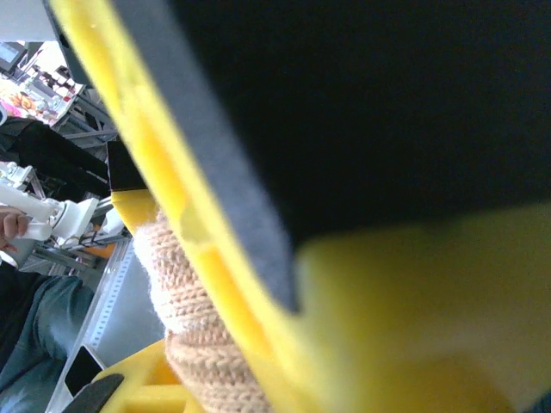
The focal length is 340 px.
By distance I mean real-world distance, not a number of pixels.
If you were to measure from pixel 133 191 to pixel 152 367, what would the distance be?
0.178 feet

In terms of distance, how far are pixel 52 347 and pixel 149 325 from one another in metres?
0.282

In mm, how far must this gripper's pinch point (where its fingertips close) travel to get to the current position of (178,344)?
45

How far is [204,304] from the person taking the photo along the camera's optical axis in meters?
0.050

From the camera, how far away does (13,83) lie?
8.257ft

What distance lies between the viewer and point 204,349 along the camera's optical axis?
5.0 cm

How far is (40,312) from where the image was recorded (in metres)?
0.704

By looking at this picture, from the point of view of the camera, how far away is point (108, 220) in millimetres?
800

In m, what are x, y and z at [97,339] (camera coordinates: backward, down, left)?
(-0.672, 0.269, 0.364)

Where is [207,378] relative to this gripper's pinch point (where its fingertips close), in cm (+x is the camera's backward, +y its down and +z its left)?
(4.4, -1.0, 1.2)

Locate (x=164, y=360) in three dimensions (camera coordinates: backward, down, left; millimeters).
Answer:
(-66, 31, 23)

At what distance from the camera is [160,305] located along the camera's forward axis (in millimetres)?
55

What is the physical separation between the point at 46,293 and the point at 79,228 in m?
0.182

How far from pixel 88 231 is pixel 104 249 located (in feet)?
0.224

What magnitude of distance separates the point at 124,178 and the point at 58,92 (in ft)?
10.560

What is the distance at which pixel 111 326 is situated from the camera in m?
0.664

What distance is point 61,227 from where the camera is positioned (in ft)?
2.855

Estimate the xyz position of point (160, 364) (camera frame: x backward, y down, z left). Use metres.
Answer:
(-0.065, 0.031, 0.023)

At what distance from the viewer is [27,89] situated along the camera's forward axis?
2558mm
